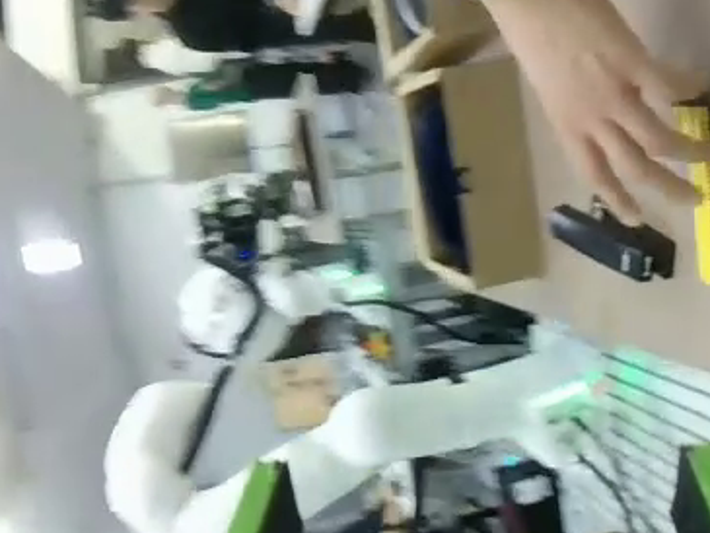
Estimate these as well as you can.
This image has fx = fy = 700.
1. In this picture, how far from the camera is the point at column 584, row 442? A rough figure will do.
38 inches.
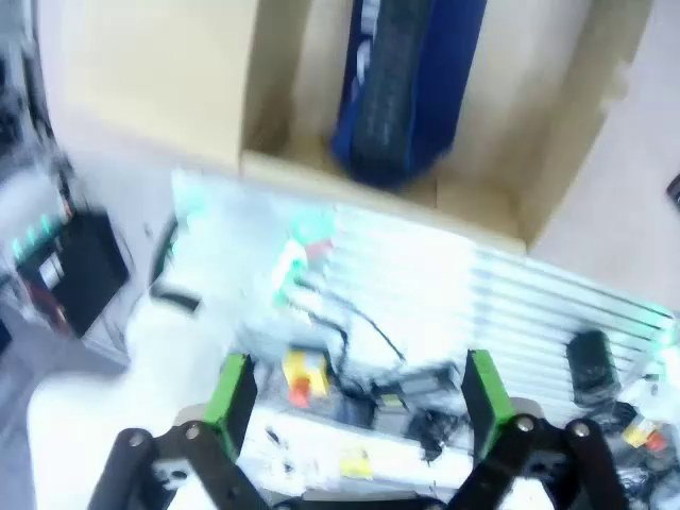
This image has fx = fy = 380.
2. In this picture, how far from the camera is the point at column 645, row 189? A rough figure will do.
9 inches.
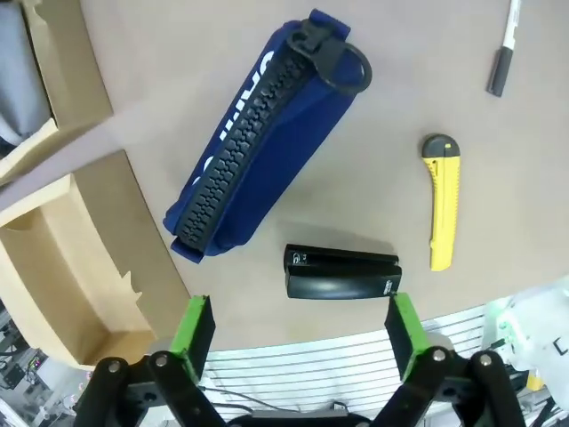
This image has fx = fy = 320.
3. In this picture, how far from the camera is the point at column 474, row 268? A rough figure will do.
12 inches.
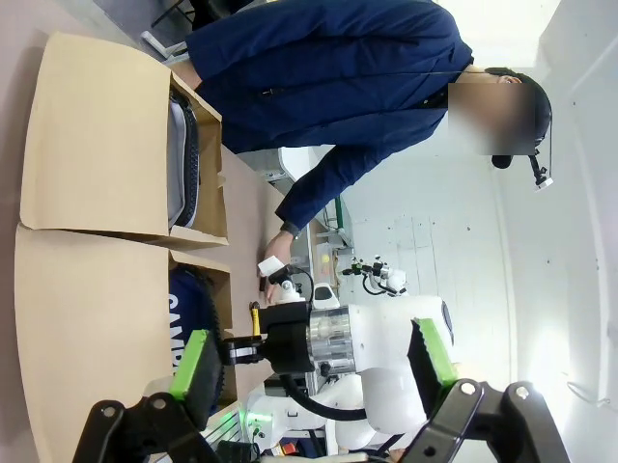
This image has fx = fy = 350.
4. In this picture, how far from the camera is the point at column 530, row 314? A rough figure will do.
113 inches.
